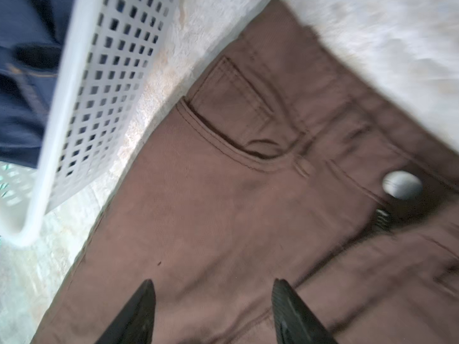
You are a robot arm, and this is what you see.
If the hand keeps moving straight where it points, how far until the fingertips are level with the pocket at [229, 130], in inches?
4.5 in
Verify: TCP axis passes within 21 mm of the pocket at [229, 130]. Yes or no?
no
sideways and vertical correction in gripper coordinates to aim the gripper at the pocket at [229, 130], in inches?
0.6 in right, 1.3 in up
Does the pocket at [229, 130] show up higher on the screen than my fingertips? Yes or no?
yes
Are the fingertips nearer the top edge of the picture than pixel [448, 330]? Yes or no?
yes
